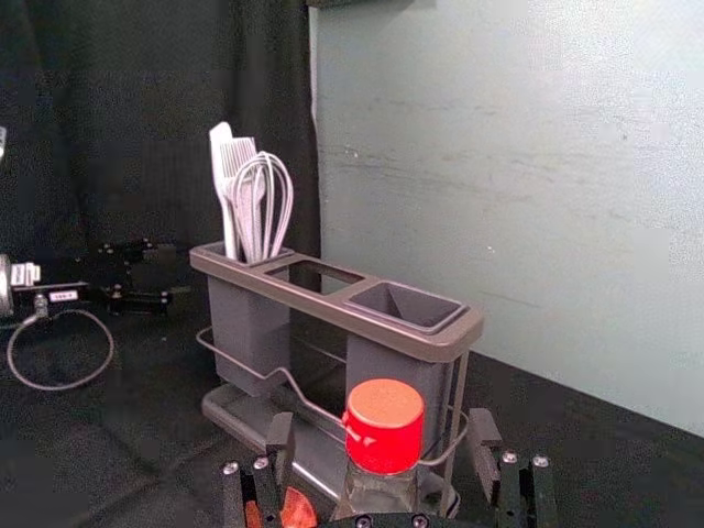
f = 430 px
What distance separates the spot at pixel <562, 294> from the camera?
Around 73.4 centimeters
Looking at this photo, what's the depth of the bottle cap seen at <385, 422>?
Around 15.0 centimeters
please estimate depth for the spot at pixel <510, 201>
Around 74.9 centimeters
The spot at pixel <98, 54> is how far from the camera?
Around 74.9 centimeters
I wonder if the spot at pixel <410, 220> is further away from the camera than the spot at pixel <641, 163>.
Yes
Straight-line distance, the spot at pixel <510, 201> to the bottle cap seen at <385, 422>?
Around 67.6 centimeters
